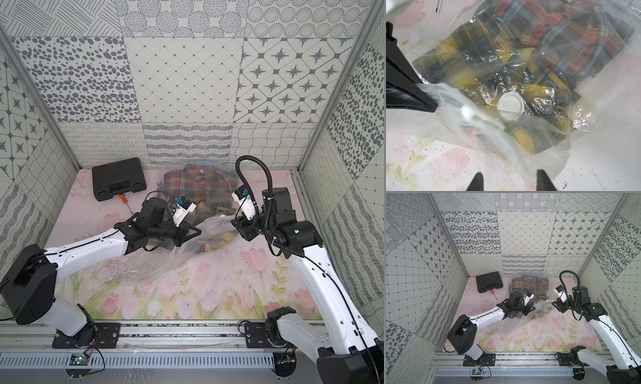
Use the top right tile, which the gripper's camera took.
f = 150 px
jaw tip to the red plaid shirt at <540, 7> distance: 39.8 centimetres
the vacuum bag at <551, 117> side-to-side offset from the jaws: Right: 8.5 centimetres
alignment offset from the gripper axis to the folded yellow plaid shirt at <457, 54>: Left: 12.5 centimetres, then up: 0.2 centimetres
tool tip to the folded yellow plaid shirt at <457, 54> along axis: 30.6 centimetres
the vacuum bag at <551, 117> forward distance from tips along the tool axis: 19.4 centimetres
